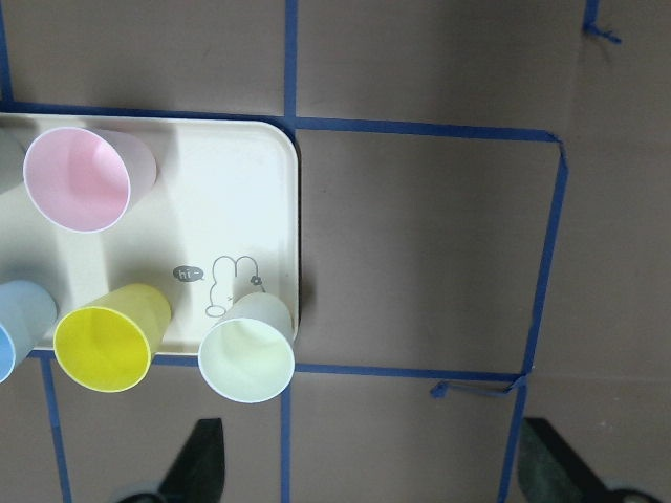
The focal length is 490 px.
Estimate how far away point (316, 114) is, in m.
0.41
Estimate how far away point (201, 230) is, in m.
0.44
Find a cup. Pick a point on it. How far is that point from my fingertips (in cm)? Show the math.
Where the fingertips would meet: at (375, 427), depth ≈ 16.0 cm
Cup: at (106, 341), depth ≈ 43.4 cm
Ahead = object depth - fingertip depth = 43.4 - 16.0 = 27.4 cm
Right of the fingertips ≈ -21.9 cm
Down from the fingertips ≈ 2.1 cm
Straight-line distance = √(ahead² + right² + down²) = √(27.4² + (-21.9)² + 2.1²) = 35.1 cm
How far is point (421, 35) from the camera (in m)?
0.40
